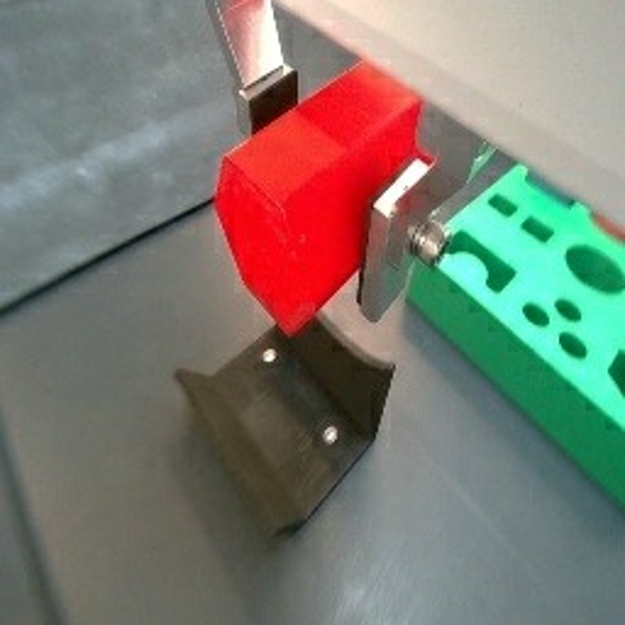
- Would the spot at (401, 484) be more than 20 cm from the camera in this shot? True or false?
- true
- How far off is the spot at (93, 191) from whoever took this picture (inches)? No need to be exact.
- 15 in or so.
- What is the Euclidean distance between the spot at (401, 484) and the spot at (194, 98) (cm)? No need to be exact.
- Roughly 39 cm.
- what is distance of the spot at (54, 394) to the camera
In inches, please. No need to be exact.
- Somewhere near 12 in.
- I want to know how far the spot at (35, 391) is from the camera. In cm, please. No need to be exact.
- Around 31 cm.
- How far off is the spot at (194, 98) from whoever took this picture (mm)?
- About 451 mm from the camera.
